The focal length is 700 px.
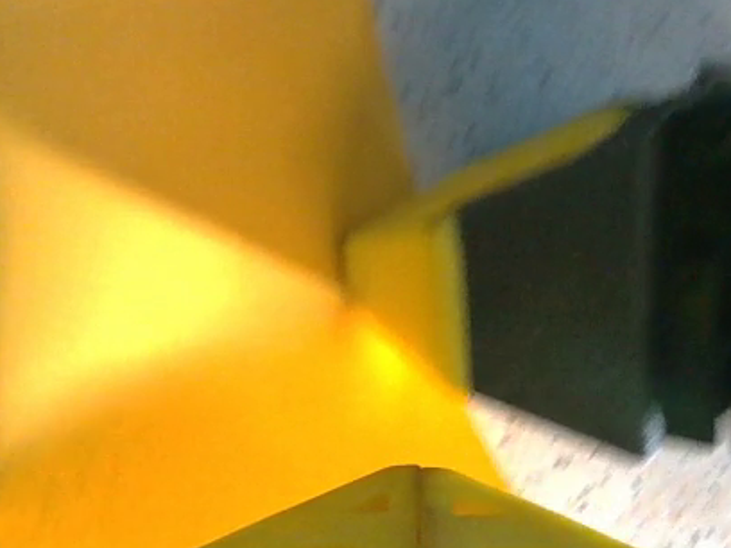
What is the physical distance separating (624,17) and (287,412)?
153 mm

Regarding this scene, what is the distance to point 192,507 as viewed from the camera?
0.135 m

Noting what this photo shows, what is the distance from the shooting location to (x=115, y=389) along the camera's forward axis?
0.129m

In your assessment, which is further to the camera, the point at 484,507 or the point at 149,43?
the point at 149,43

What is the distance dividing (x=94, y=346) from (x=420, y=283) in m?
0.059

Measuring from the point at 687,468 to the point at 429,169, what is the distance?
0.128m

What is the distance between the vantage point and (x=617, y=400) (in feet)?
0.388

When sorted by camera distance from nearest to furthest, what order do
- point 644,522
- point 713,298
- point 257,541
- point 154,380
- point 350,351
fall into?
point 257,541 < point 713,298 < point 154,380 < point 350,351 < point 644,522

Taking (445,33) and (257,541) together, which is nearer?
(257,541)

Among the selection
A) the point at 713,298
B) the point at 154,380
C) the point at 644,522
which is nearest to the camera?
the point at 713,298

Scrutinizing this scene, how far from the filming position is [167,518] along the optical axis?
13.3 centimetres

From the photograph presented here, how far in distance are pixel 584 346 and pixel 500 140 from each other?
0.076 meters

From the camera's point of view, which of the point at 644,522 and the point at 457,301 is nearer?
the point at 457,301

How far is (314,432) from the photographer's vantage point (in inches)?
5.84

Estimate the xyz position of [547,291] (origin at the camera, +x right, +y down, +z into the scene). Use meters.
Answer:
(0.031, 0.003, 0.116)

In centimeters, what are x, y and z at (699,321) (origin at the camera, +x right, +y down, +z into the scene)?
(5.6, 0.8, 11.3)

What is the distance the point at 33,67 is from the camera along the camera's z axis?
12.4cm

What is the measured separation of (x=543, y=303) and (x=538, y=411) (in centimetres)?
2.1

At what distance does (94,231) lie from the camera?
0.420 feet

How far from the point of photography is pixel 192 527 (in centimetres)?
13.5

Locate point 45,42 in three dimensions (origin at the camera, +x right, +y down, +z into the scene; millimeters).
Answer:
(-56, -41, 125)

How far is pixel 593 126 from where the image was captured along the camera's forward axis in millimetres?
133

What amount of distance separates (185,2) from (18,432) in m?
0.085
